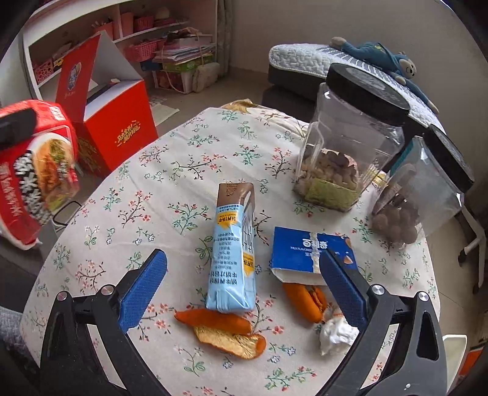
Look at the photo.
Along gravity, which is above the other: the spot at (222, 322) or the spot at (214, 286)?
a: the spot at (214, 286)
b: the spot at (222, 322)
a
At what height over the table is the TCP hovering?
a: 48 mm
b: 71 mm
b
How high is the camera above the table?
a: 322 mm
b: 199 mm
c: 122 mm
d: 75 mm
b
